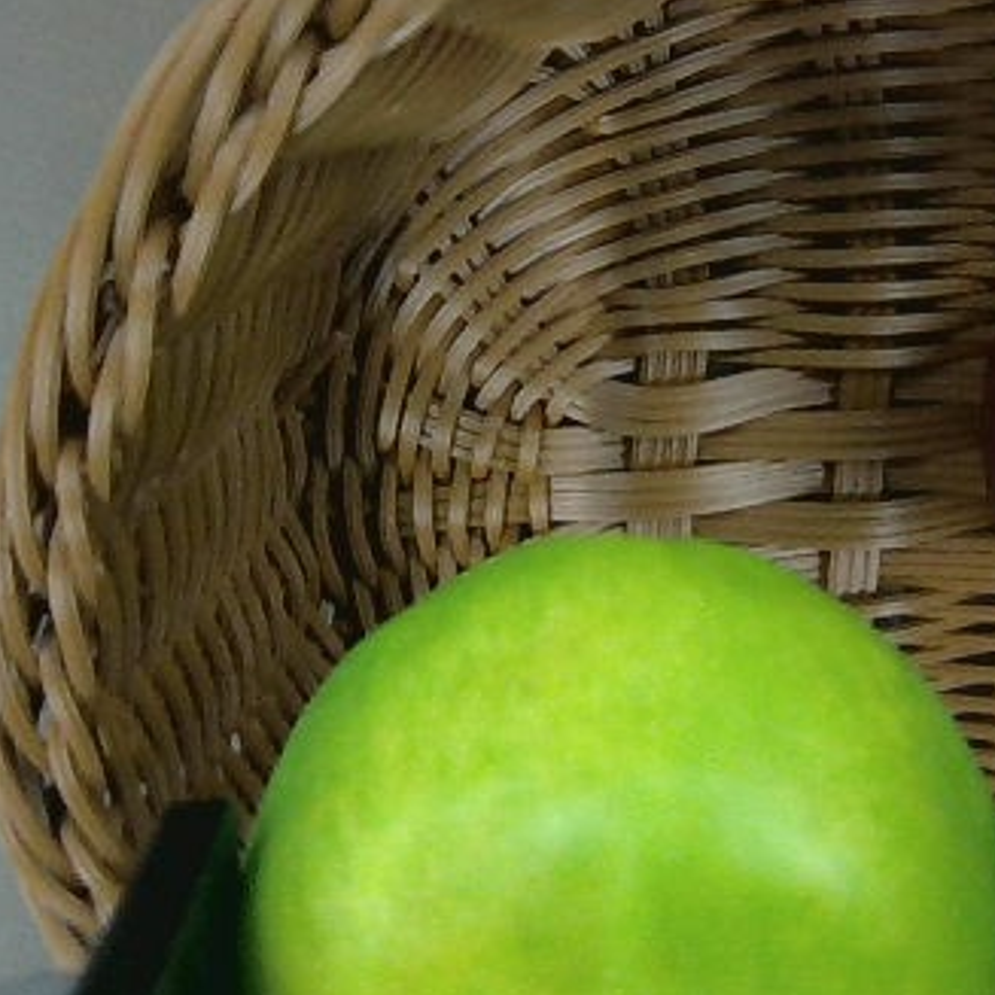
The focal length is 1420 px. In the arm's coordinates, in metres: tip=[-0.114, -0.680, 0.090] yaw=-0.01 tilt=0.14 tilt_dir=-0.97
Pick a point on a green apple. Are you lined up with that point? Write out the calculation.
Green apple: at (594, 728)
Going straight down, the gripper lands at: (541, 558)
Offset right in the picture ~ -0.005 m, after correcting for the viewing angle (in raw pixels, the point is right of the landing spot)
Offset up in the picture ~ 0.027 m, after correcting for the viewing angle (in raw pixels, the point is below the landing spot)
Picture right, in the arm's axes = (cos(yaw), sin(yaw)) = (cos(-0.01), sin(-0.01)) = (1.000, -0.010)
Picture up, in the arm's axes = (-sin(yaw), cos(yaw)) = (0.010, 1.000)
Move = offset right * picture right + offset up * picture up = -0.005 * (1.000, -0.010) + 0.027 * (0.010, 1.000) = (-0.005, 0.027) m
Goal = tip + move = (-0.114, -0.680) + (-0.005, 0.027) = (-0.119, -0.653) m
Distance to move = sqrt((-0.005)**2 + 0.027**2) = 0.027 m
Lined up (within 0.02 m)? 0.027 >= 0.02, so no
